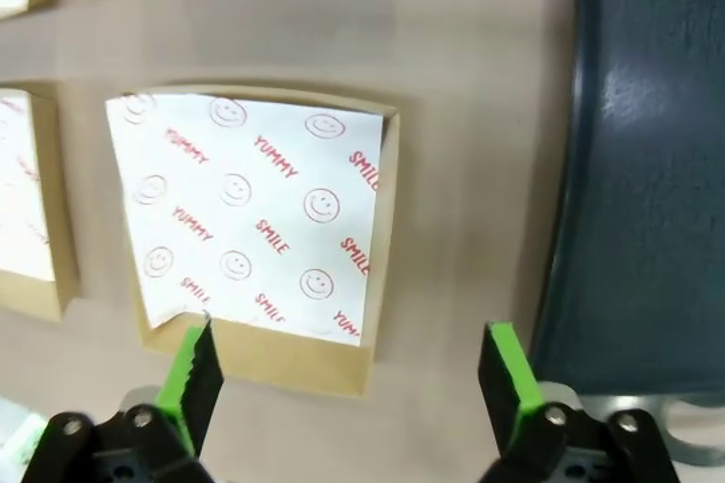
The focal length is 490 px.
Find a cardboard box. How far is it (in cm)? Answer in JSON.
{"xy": [252, 212], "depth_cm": 24.0}
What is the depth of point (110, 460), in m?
0.083
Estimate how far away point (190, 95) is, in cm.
21.0
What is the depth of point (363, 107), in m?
0.212
